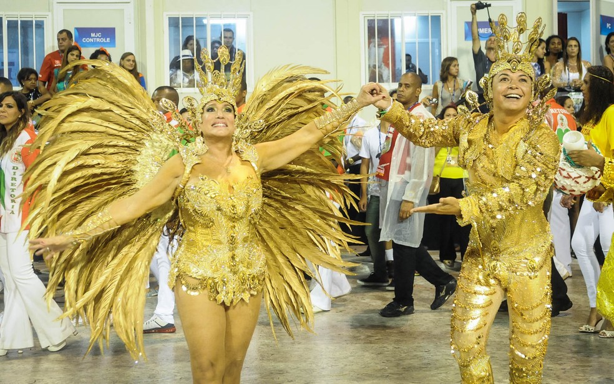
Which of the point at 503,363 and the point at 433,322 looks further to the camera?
the point at 433,322

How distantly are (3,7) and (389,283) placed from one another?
814cm

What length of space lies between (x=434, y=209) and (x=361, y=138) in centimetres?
424

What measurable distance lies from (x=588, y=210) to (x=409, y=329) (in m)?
1.80

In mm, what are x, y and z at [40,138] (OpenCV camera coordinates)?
(-1457, -290, 4035)

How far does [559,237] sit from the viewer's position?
26.1 ft

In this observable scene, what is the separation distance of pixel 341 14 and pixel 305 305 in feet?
28.2

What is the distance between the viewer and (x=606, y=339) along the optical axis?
573 centimetres

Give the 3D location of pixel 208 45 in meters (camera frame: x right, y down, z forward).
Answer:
(-1.61, -2.40, 12.13)

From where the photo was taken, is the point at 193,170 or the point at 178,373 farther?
the point at 178,373

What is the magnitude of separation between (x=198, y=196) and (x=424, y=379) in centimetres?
217

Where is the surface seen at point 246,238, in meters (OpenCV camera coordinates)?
(-0.31, 0.24, 3.79)

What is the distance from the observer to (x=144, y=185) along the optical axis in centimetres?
408

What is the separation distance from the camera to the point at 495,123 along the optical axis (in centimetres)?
400

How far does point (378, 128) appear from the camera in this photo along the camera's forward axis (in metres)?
7.51

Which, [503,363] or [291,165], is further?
[503,363]

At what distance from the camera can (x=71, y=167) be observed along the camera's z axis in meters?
4.01

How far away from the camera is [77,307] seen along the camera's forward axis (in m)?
3.87

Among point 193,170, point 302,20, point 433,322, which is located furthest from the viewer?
point 302,20

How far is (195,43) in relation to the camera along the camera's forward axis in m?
12.0

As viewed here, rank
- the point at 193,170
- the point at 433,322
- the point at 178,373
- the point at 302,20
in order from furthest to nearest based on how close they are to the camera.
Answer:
the point at 302,20, the point at 433,322, the point at 178,373, the point at 193,170

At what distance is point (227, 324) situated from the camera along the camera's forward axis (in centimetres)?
379

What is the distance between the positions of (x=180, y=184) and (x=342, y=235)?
110 centimetres
